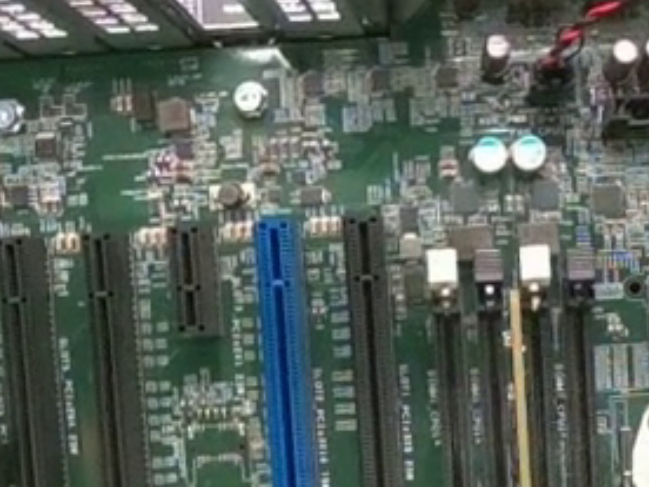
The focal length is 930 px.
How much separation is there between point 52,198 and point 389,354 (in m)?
0.09

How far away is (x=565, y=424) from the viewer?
0.698 ft

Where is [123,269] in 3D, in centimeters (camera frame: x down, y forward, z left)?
(0.7, 23.2, 4.7)

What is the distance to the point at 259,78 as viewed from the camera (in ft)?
0.76

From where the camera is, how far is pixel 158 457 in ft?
0.76

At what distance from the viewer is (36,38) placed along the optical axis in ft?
0.74

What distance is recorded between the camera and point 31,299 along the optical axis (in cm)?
23.2

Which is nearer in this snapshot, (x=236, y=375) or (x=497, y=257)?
(x=497, y=257)

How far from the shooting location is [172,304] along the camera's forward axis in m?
0.23

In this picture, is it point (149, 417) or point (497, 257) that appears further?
point (149, 417)

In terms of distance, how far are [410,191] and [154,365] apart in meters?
0.07

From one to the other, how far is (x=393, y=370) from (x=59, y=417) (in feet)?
0.27

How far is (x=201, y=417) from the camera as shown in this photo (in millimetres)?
229

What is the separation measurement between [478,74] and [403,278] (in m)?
0.05

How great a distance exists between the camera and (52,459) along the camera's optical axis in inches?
9.07

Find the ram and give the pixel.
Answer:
(525, 478)

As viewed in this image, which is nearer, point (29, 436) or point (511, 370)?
point (511, 370)

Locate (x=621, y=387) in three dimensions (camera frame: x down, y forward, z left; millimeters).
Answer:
(34, 212, -71)
